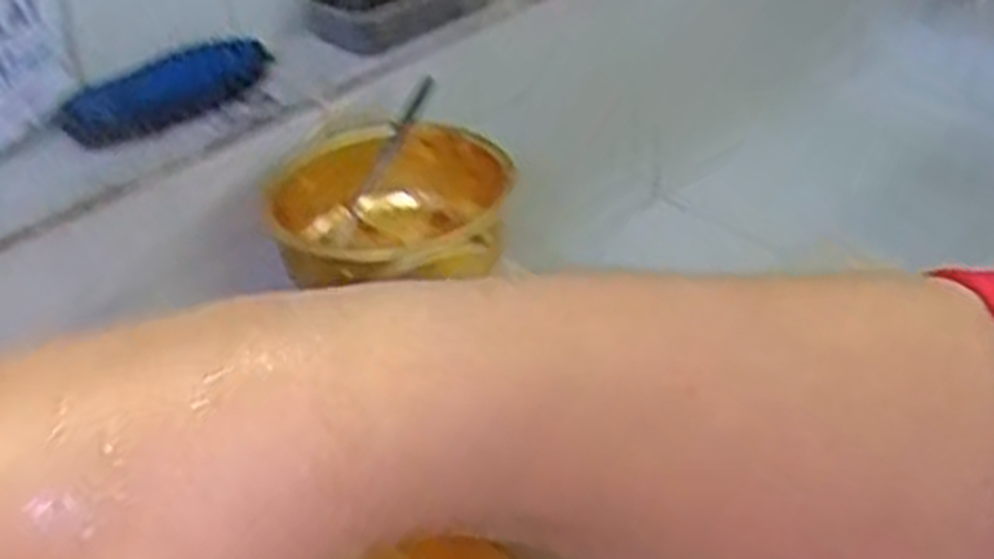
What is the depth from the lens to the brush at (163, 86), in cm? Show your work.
Edge pixels: (64, 133), (268, 51)
Physical size across the line of sight: about 15.9 cm
Size in pixels = sqrt((268 - 64)^2 + (133 - 51)^2) = 220 px
Focal length: about 1200 px
Distance = focal length * physical size / size in pixels = 1200 * 15.9 / 220 = 86.7 cm
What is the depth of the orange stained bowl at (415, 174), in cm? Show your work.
Edge pixels: (264, 204), (514, 186)
Physical size across the line of sight: about 17.6 cm
Size in pixels = sqrt((514 - 264)^2 + (204 - 186)^2) = 251 px
Distance = focal length * physical size / size in pixels = 1200 * 17.6 / 251 = 84.1 cm
